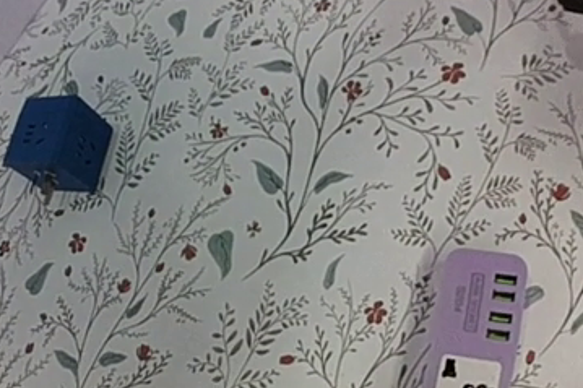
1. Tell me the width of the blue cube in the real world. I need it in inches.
3.0 inches
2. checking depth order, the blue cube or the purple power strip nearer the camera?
the purple power strip
